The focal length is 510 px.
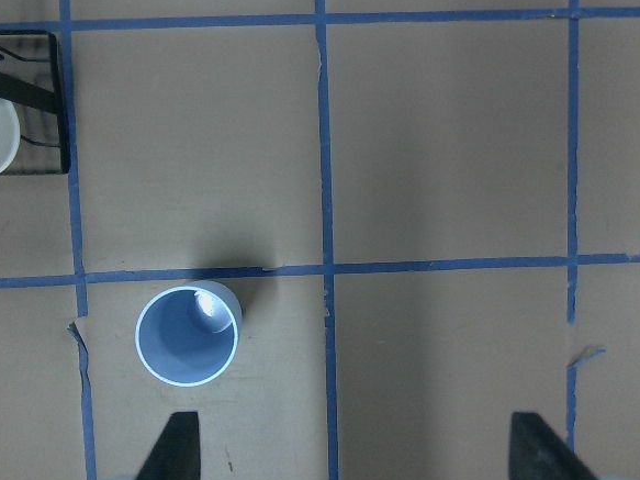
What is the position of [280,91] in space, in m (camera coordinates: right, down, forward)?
(-0.038, -0.143, 0.491)

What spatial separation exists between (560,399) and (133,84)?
52.6 cm

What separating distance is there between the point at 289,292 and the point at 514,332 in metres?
0.229

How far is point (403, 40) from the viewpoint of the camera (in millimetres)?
492

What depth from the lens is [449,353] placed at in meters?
0.513

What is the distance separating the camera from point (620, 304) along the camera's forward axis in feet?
1.690

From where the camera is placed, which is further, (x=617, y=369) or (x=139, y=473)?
(x=617, y=369)

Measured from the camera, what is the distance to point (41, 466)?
506 mm

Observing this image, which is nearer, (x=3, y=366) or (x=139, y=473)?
(x=139, y=473)

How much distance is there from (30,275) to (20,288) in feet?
0.054

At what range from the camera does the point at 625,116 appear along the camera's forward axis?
50.3cm

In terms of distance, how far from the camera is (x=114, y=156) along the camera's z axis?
48.9cm

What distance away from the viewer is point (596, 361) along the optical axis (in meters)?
0.518

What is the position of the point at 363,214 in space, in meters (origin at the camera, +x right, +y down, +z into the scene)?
(0.043, -0.025, 0.501)

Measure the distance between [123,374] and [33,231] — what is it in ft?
0.542

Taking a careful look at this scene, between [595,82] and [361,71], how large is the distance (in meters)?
0.229

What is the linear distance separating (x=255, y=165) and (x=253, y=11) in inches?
5.73

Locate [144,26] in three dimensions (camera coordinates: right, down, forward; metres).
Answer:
(-0.167, -0.203, 0.482)

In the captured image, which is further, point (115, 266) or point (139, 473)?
point (115, 266)

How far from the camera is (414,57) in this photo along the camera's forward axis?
49.3 cm

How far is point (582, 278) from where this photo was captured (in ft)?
1.680
